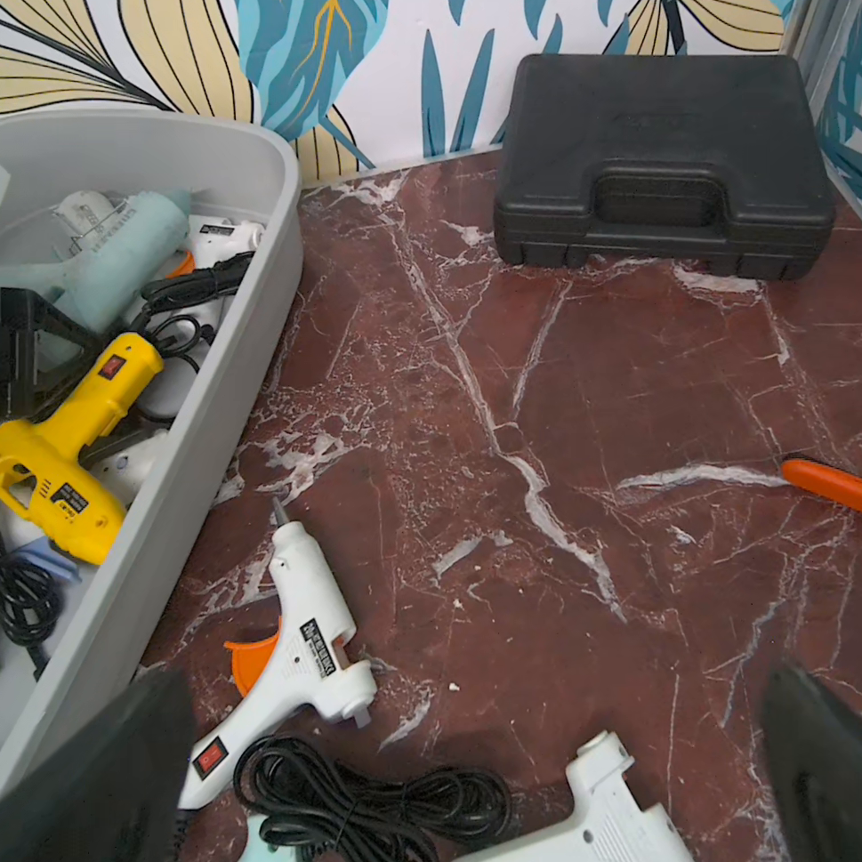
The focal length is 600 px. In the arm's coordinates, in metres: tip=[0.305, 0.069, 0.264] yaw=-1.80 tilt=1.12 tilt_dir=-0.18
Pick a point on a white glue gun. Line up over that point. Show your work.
White glue gun: pixel (286, 671)
Where the gripper would land: (524, 805)
Error right in the picture ≈ -0.121 m
Error up in the picture ≈ 0.053 m
Picture right, in the arm's axes = (cos(yaw), sin(yaw)) = (cos(-1.80), sin(-1.80)) = (-0.227, -0.974)
Picture up, in the arm's axes = (-sin(yaw), cos(yaw)) = (0.974, -0.227)
Move = error right · picture right + error up · picture up = -0.121 · (-0.227, -0.974) + 0.053 · (0.974, -0.227) = (0.079, 0.106) m
New position = tip + move = (0.305, 0.069) + (0.079, 0.106) = (0.384, 0.175) m
Length of the move = √(0.079² + 0.106²) = 0.132 m
Already lined up (within 0.02 m)? 0.132 ≥ 0.02, so no
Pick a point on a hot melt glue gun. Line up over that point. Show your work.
Hot melt glue gun: pixel (26, 460)
Where the gripper would land: (524, 805)
Error right in the picture ≈ -0.277 m
Error up in the picture ≈ 0.148 m
Picture right, in the arm's axes = (cos(yaw), sin(yaw)) = (cos(-1.80), sin(-1.80)) = (-0.227, -0.974)
Picture up, in the arm's axes = (-sin(yaw), cos(yaw)) = (0.974, -0.227)
Move = error right · picture right + error up · picture up = -0.277 · (-0.227, -0.974) + 0.148 · (0.974, -0.227) = (0.207, 0.236) m
New position = tip + move = (0.305, 0.069) + (0.207, 0.236) = (0.512, 0.305) m
Length of the move = √(0.207² + 0.236²) = 0.314 m
Already lined up (within 0.02 m)? 0.314 ≥ 0.02, so no
